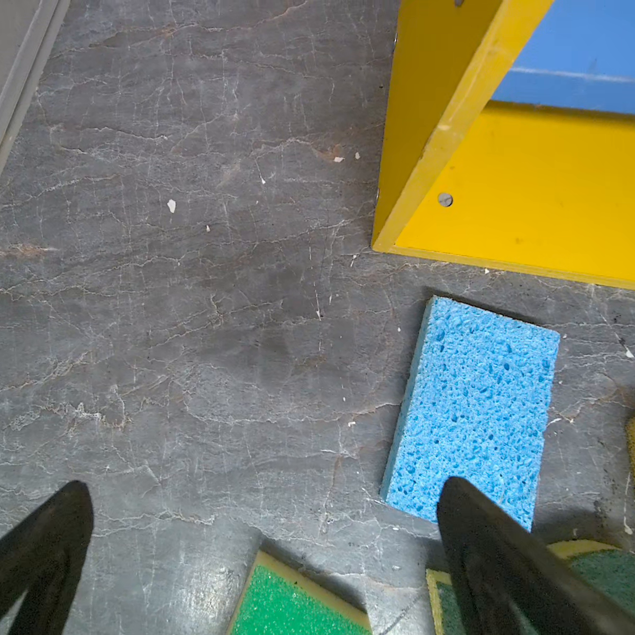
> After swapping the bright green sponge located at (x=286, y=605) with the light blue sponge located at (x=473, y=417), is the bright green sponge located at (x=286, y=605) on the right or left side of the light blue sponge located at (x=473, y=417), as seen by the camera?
right
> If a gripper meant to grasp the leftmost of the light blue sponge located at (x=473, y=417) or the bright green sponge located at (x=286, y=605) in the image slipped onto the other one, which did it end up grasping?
the light blue sponge
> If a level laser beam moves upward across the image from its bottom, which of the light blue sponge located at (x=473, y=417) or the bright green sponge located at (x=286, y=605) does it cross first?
the bright green sponge
